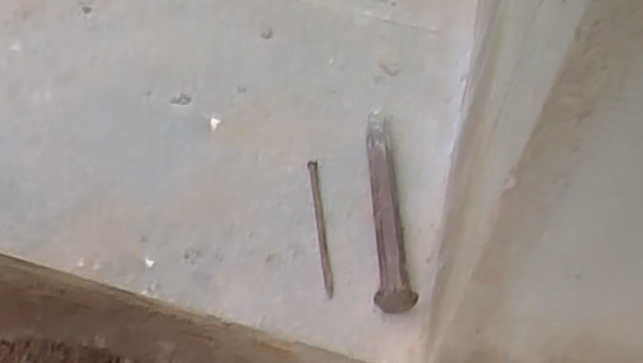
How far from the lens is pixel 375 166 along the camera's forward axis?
0.442 meters

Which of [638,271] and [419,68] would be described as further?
[419,68]

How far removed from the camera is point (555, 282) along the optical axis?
0.874 feet

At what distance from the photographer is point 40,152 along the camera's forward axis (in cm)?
44.8

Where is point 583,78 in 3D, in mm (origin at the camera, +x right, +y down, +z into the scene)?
(77, -30, 199)

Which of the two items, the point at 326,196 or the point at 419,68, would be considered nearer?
the point at 326,196

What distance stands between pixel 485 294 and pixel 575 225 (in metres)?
0.059

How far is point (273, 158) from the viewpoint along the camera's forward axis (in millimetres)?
460

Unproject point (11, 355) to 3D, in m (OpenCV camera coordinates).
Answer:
(-0.217, 0.121, 0.473)

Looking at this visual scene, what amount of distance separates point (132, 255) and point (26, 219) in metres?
0.074

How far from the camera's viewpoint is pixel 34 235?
410 mm

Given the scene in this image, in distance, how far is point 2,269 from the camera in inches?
16.23

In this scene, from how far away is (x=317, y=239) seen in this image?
41.9 centimetres

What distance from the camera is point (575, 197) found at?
0.765 ft

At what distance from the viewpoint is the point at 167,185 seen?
1.456 ft

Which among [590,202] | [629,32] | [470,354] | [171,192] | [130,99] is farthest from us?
[130,99]

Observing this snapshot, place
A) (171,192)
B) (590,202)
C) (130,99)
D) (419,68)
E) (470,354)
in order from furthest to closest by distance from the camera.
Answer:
(419,68)
(130,99)
(171,192)
(470,354)
(590,202)

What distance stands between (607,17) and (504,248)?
0.347ft

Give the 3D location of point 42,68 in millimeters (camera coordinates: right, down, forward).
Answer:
(-205, -83, 498)

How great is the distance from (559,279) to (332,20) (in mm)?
352

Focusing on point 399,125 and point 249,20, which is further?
point 249,20

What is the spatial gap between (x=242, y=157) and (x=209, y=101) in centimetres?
5.7

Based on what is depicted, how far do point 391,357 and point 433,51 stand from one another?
27.4 centimetres
